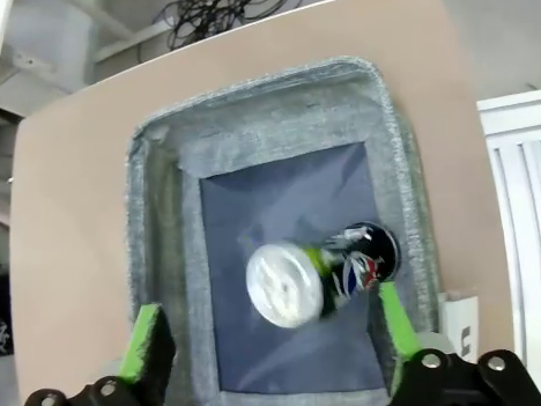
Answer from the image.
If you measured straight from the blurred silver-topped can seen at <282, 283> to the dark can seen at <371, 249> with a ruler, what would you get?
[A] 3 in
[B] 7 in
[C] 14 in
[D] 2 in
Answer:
A
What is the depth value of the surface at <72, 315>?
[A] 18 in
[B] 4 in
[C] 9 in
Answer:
A
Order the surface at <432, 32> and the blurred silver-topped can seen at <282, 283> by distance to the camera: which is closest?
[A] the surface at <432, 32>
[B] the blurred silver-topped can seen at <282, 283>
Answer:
B
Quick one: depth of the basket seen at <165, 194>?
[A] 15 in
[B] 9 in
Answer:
A
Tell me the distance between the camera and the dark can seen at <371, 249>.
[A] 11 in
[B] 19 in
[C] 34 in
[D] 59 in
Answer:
A
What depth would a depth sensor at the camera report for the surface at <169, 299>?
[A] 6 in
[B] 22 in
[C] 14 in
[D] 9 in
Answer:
C
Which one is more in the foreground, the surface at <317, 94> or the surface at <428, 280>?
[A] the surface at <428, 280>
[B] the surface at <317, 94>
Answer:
A
